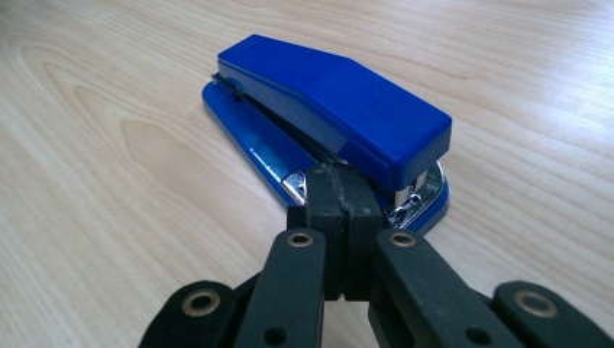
Question: Does the point at column 160, row 190 lie farther from the camera than the point at column 552, row 209?
Answer: Yes

Question: Does the point at column 396, row 231 lie farther from the camera than the point at column 374, row 47?
Answer: No

Question: Does the point at column 70, row 180 lie farther from the camera than the point at column 507, row 260?
Answer: Yes

